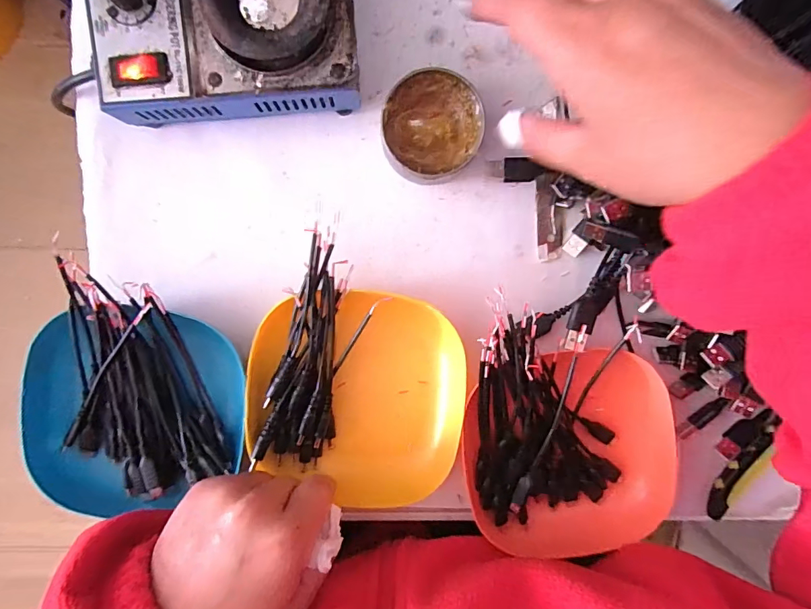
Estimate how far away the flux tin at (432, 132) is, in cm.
28.4
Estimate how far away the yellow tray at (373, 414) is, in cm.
30.0
